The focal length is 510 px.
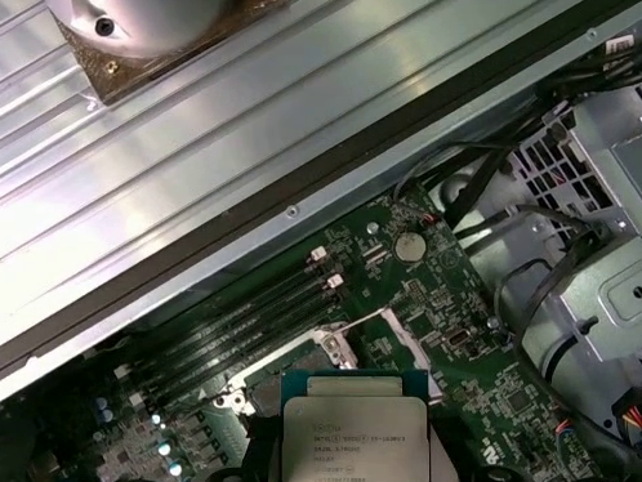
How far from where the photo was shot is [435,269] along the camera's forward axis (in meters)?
0.341

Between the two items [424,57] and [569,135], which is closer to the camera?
[569,135]

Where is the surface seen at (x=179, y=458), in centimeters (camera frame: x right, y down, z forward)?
(-9.2, 14.2, 33.4)

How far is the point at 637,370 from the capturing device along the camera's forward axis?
0.340 meters

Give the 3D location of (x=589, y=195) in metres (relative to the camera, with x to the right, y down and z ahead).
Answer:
(0.151, -0.026, 0.283)

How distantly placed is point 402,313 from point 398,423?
0.645 feet

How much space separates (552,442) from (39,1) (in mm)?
492

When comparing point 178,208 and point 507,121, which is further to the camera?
point 178,208

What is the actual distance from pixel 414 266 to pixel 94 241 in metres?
0.232

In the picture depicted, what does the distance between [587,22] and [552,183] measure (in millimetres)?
133

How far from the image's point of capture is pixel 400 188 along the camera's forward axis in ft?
1.123

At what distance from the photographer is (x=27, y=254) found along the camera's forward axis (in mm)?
376

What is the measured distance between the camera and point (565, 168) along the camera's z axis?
291mm

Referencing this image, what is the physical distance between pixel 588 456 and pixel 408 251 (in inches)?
6.99

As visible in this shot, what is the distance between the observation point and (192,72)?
15.01 inches

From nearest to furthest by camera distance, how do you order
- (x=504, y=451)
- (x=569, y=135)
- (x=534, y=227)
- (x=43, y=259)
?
(x=569, y=135) → (x=504, y=451) → (x=534, y=227) → (x=43, y=259)

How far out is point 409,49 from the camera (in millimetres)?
377

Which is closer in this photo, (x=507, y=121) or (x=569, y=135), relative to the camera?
(x=569, y=135)

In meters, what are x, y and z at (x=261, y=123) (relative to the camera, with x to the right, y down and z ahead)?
(-0.044, -0.087, 0.377)

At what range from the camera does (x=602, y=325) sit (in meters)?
0.255

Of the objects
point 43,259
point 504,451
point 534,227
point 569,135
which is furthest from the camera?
point 43,259

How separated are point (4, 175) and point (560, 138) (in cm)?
38.4

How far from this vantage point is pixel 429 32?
0.378 metres
